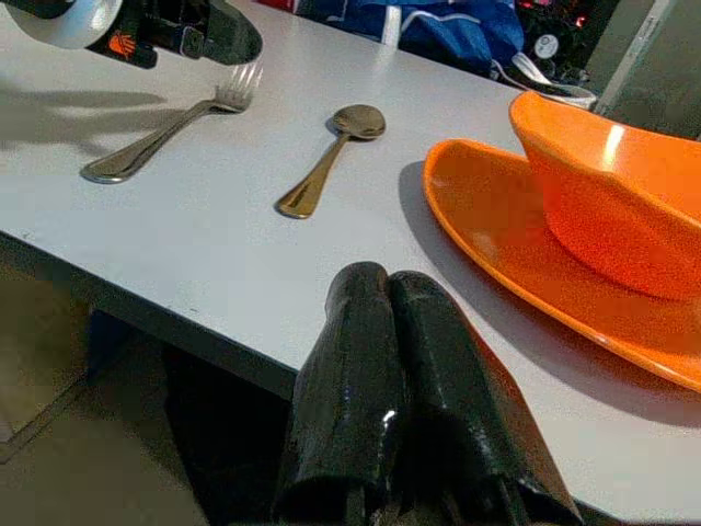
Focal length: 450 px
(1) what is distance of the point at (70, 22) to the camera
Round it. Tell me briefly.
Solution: In this image, the depth of the point at (70, 22) is roughly 18 centimetres.
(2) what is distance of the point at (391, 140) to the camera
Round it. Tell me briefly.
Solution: In this image, the depth of the point at (391, 140) is roughly 35 centimetres.
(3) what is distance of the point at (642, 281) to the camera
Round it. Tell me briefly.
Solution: In this image, the depth of the point at (642, 281) is roughly 22 centimetres.
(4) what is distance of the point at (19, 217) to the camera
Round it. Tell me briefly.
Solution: In this image, the depth of the point at (19, 217) is roughly 17 centimetres.
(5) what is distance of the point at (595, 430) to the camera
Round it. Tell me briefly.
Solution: In this image, the depth of the point at (595, 430) is roughly 16 centimetres.
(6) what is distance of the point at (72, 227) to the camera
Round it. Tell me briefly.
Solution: In this image, the depth of the point at (72, 227) is roughly 18 centimetres.
